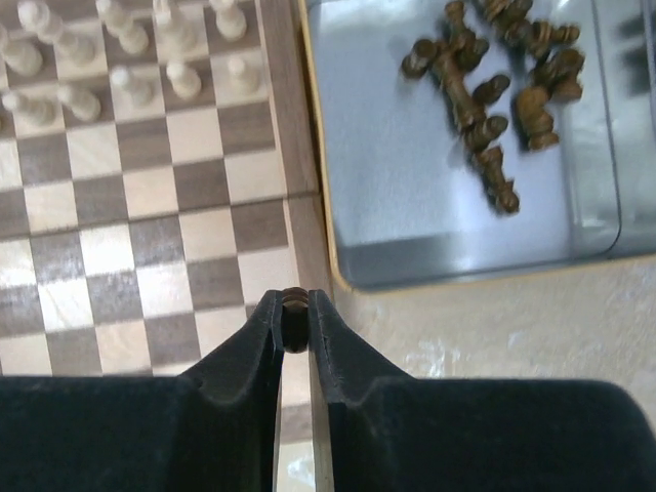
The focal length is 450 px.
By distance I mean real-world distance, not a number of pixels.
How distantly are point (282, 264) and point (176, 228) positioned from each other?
0.066 meters

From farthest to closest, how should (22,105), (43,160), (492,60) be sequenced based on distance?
(492,60), (43,160), (22,105)

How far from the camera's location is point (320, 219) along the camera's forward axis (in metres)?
0.259

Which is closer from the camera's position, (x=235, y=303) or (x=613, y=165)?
(x=235, y=303)

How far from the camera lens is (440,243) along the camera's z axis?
0.929 feet

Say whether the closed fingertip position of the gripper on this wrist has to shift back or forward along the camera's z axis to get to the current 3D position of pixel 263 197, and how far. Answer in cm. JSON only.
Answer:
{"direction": "forward", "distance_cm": 10.9}

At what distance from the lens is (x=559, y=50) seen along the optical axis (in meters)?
0.283

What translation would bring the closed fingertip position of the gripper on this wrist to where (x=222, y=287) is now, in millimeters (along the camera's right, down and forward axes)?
(-51, 7, 109)

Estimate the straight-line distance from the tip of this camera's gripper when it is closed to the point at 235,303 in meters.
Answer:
0.119

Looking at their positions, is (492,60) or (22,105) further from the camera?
(492,60)

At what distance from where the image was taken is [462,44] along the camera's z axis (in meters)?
0.267

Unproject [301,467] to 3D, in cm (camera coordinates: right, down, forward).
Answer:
(-1.7, 14.4, 28.6)

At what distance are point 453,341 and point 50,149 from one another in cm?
27.4

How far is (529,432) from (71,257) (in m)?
0.278

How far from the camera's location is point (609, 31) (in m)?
0.277

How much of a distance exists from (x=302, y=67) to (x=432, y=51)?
0.073 m

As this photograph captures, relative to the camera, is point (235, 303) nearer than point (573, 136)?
Yes

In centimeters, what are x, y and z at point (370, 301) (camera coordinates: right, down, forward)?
(2.7, 3.6, 28.6)

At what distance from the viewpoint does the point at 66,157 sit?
0.254m

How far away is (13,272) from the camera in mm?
253

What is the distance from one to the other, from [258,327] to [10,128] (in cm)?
24.4

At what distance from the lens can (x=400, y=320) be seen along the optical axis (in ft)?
0.942

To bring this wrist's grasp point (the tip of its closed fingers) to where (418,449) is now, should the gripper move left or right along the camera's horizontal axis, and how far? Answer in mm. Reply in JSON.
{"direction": "right", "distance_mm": 17}

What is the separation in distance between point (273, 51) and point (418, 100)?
0.094m

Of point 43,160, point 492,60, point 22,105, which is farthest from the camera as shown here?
point 492,60

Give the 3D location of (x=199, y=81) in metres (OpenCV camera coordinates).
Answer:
(-0.074, -0.094, 0.252)

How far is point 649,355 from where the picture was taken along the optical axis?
29.3 cm
